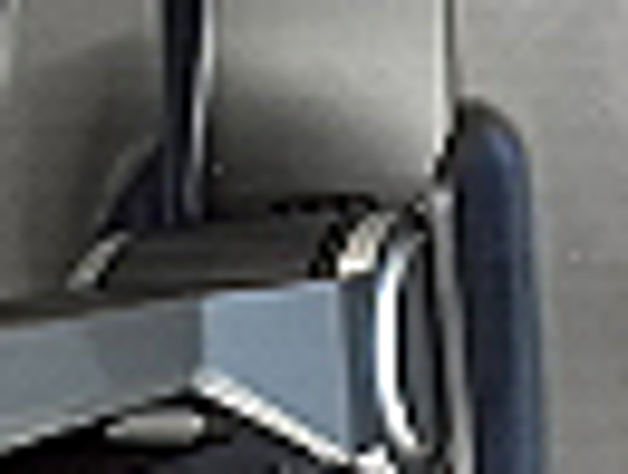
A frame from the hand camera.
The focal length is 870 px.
> How far off is pixel (536, 430) from whoever took this picture?
Maybe 404 millimeters.
> Give me the depth of pixel (236, 43).
Roughly 561 millimeters.
> how far away is pixel (333, 314) from the camera in this shot
I'd estimate 362 millimeters.
